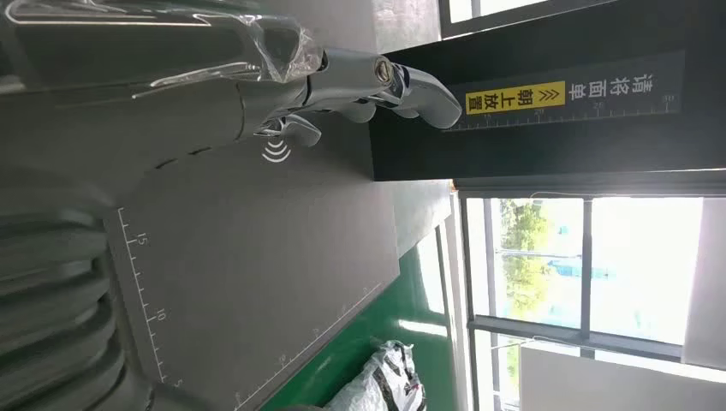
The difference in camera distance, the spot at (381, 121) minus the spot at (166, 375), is 23 cm.
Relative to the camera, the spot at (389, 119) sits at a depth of 44 cm.
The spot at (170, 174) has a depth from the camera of 22 cm.
